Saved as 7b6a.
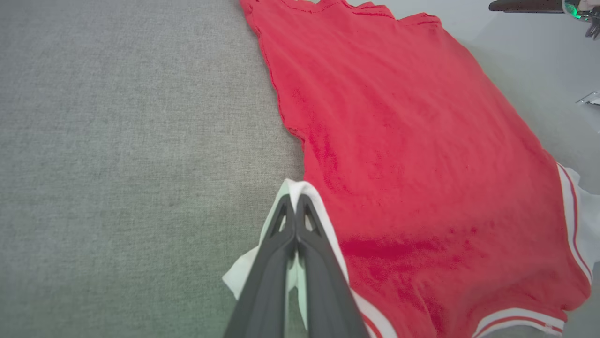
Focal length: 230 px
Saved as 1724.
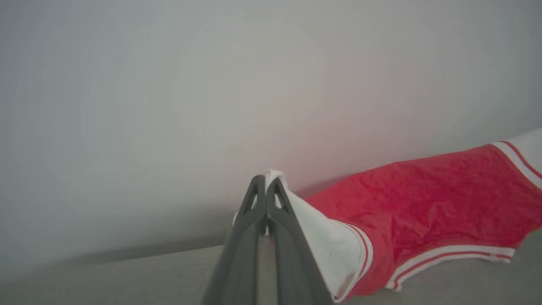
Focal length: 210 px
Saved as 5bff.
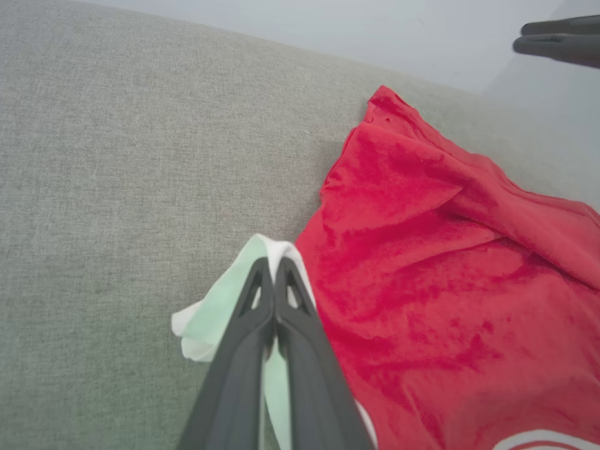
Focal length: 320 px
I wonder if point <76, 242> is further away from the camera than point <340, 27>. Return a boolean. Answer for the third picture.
false
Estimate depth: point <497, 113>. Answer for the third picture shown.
The depth is 42.3 cm.
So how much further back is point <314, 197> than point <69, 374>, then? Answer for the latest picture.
9.1 cm.
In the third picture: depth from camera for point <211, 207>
Somewhere near 20.1 cm.
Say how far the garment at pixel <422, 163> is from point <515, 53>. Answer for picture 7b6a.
41.8 cm
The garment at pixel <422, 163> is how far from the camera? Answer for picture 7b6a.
Approximately 20.8 cm.
